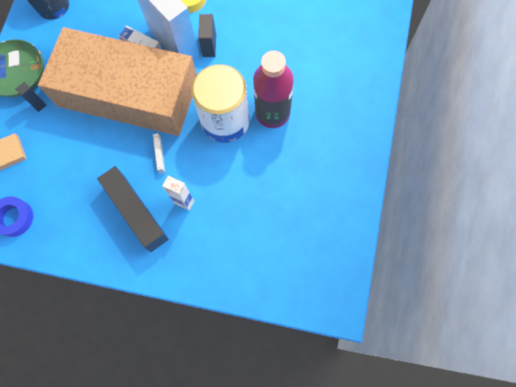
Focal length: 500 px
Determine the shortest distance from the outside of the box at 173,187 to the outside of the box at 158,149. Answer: around 42 mm
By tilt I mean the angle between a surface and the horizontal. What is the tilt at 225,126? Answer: around 90 deg
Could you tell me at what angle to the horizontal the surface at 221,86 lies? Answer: around 0 deg
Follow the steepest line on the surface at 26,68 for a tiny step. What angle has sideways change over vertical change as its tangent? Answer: around 90 deg
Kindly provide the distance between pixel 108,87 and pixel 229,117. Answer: around 186 mm
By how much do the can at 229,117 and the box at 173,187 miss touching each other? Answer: around 97 mm
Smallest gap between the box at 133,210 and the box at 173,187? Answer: around 36 mm
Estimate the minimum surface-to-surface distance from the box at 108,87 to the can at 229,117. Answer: around 25 mm
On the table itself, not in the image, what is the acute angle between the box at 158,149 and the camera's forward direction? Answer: around 5 deg
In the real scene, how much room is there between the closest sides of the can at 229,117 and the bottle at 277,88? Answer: around 10 mm
